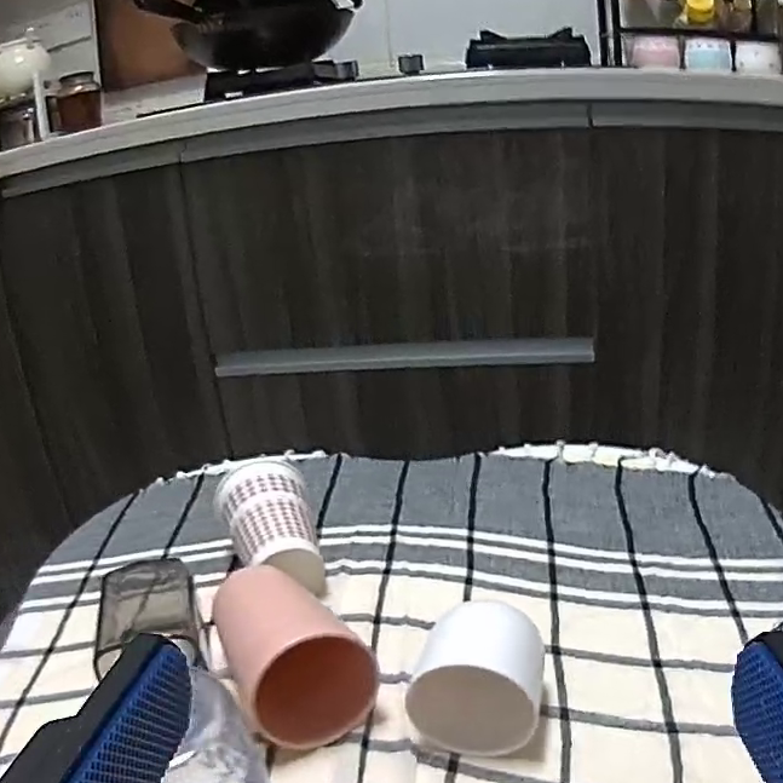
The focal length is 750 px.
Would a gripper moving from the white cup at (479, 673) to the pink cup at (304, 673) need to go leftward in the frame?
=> Yes
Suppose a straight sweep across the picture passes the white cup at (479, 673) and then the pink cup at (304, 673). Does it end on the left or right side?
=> Left
